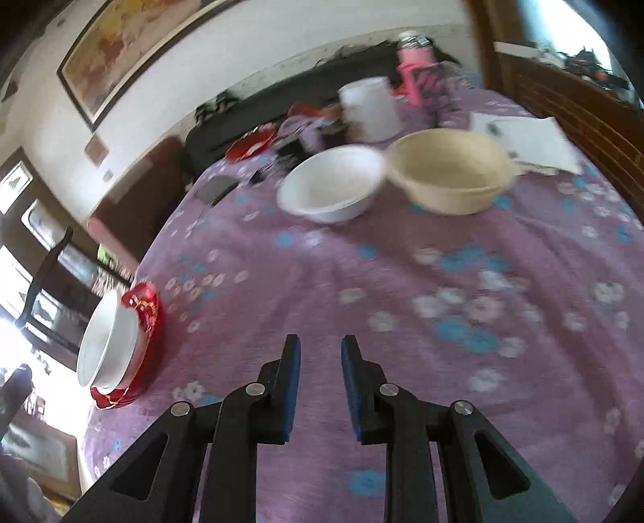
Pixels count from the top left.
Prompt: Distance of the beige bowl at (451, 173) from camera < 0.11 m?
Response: no

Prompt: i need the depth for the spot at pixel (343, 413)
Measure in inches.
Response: approx. 6.3 in

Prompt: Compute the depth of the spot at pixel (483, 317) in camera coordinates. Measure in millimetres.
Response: approx. 157 mm

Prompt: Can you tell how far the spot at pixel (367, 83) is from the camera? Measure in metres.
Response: approx. 0.307 m

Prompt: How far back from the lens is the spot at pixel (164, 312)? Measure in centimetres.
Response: approx. 32.0 cm

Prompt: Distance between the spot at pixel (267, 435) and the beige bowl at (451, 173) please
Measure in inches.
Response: approx. 12.5 in

